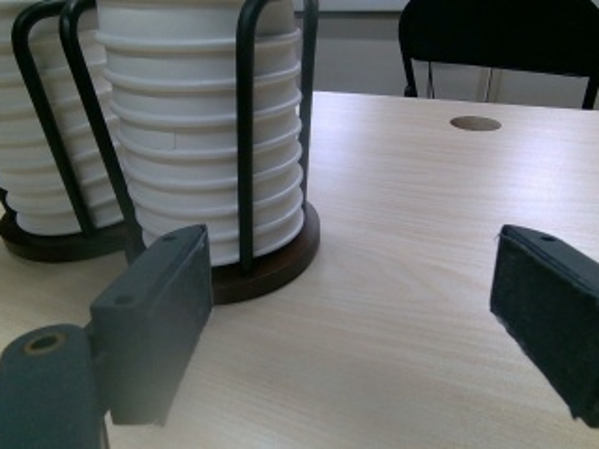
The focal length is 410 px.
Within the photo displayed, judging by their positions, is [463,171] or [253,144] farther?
[463,171]

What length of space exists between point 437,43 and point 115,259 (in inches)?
37.10

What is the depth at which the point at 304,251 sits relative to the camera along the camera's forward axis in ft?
0.701

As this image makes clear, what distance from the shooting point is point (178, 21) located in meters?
0.145

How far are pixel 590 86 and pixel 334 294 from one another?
0.902 meters

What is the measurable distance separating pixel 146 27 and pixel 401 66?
1.506 meters

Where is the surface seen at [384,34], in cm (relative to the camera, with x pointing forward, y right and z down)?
(146.8, 31.3, -69.4)

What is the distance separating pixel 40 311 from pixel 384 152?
0.271m

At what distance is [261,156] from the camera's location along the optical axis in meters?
0.179

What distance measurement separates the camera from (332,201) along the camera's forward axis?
280 mm

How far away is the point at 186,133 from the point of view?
16.4 cm

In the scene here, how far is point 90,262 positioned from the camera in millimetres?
233

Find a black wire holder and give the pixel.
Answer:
(266,268)

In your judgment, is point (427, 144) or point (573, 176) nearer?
point (573, 176)

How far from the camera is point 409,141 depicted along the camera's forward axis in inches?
14.62

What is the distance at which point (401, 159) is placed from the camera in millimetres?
335

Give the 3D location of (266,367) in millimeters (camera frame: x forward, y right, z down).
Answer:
(162, -13, 57)

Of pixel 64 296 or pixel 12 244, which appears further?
pixel 12 244
